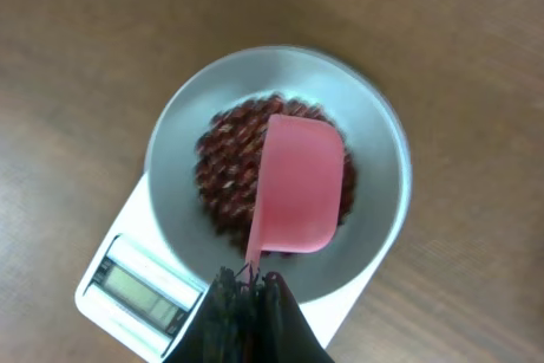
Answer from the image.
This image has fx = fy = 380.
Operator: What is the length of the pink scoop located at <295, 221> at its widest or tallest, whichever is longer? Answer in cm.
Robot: ~4.1 cm
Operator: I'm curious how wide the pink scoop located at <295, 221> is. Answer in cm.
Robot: ~2.5 cm
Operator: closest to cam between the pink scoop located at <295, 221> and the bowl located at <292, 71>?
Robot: the pink scoop
